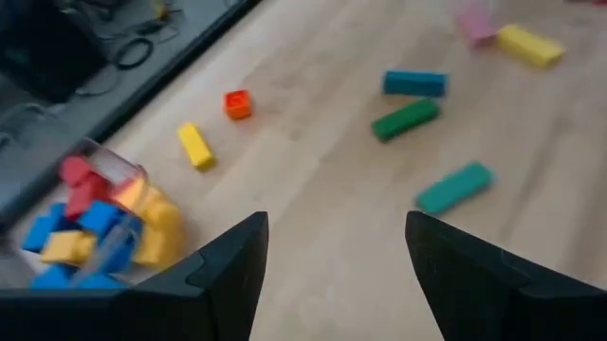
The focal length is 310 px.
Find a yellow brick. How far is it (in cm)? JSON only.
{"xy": [542, 51], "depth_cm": 34.9}
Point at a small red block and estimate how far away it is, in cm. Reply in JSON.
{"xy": [74, 170], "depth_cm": 38.1}
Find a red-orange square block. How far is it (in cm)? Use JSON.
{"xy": [237, 99], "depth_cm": 40.8}
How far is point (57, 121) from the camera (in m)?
1.990
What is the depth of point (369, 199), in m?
0.316
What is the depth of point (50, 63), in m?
1.996
